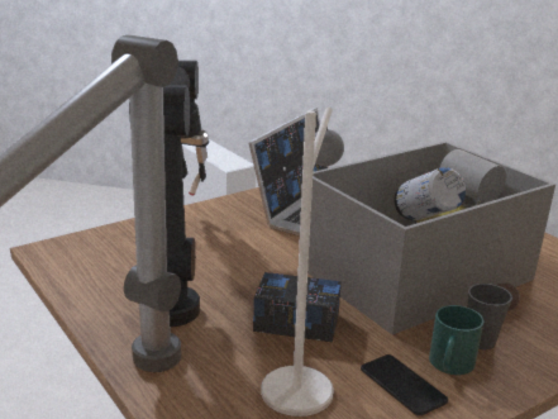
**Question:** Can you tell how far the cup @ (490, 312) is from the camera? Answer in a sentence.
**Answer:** Seen from the camera, the cup @ (490, 312) lies at a depth of 1.23 metres.

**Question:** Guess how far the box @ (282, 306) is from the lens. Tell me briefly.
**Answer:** Measured from the camera, the box @ (282, 306) is 1.27 metres away.

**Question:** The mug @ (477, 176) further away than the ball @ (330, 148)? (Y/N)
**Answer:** Y.

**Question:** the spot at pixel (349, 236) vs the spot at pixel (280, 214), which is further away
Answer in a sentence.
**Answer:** When the spot at pixel (349, 236) and the spot at pixel (280, 214) are compared by camera distance, the farther is the spot at pixel (280, 214).

